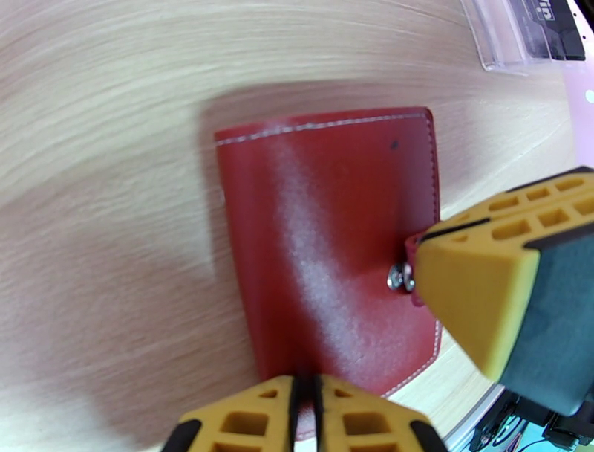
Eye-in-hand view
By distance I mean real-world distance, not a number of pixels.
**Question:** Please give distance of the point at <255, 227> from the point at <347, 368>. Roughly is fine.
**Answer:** Roughly 0.06 meters

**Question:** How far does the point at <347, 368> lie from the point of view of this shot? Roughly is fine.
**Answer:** Roughly 0.10 meters

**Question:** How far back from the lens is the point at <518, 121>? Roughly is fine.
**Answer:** Roughly 0.17 meters

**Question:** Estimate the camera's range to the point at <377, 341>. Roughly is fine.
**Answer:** Roughly 0.10 meters

